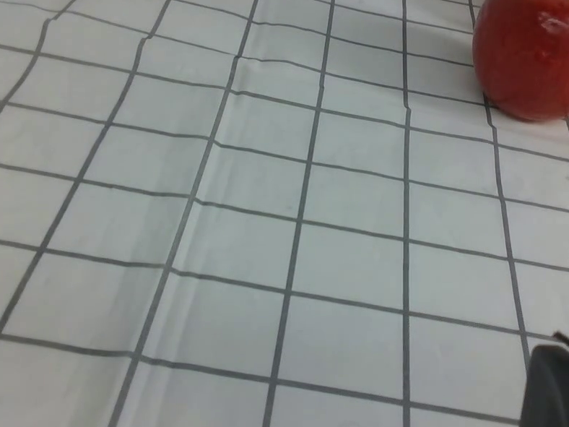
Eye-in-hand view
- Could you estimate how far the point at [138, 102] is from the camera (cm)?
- ~30.3 cm.
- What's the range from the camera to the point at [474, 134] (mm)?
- ~336 mm.
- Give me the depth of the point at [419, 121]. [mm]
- ~335 mm.
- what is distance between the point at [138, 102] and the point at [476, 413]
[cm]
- ~19.7 cm.
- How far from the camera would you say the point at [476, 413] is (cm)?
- ~21.5 cm.
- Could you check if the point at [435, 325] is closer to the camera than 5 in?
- Nope.
